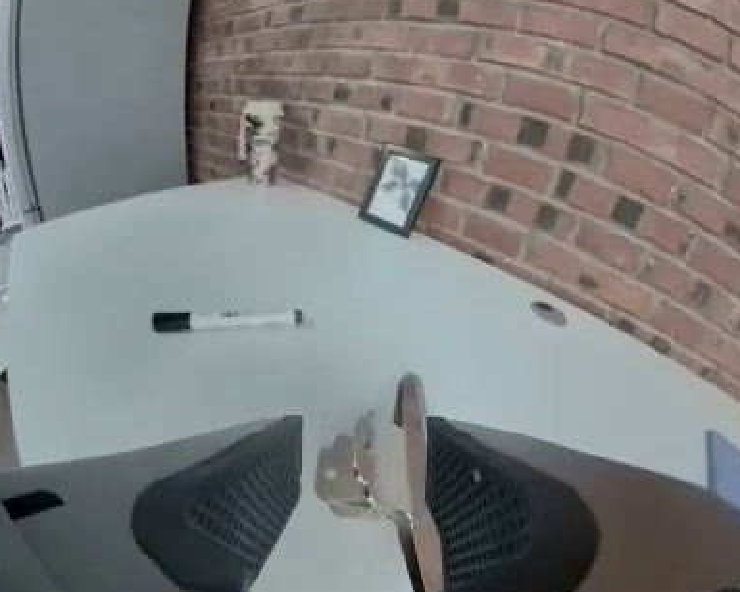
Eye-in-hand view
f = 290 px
Prompt: In this picture, how far from the camera is the surface at (x=404, y=256)? [inches] No need to be exact.
Response: 18 in

Prompt: What's the camera's distance to the spot at (x=345, y=473)? [inches] No need to be exact.
Response: 7 in

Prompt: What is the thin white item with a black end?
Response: a marker pen

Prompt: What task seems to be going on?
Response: gripping a shiny metallic object

Prompt: How far into the scene is the spot at (x=410, y=504), counting from the camera? [inches] No need to be exact.
Response: 6 in

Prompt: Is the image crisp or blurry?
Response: blurry

